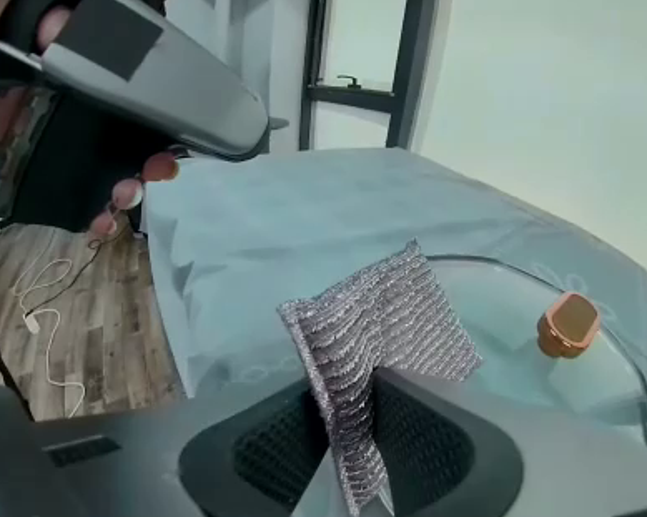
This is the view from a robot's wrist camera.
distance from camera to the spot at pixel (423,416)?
68 millimetres

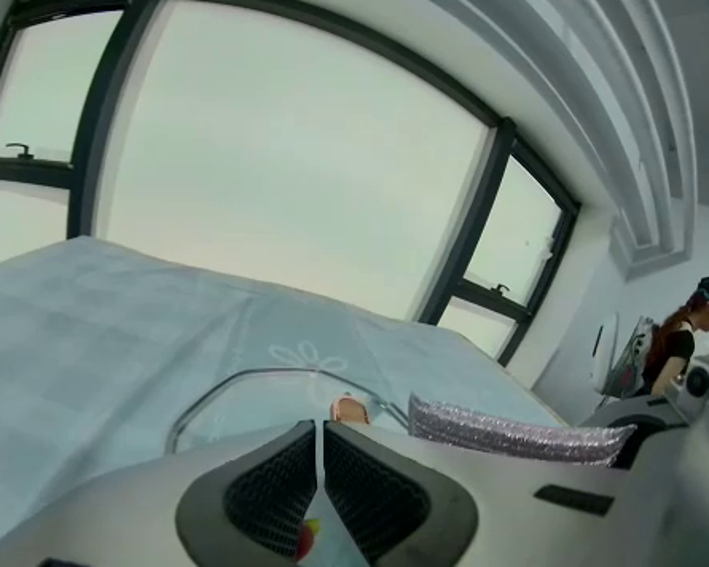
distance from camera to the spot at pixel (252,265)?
974 millimetres

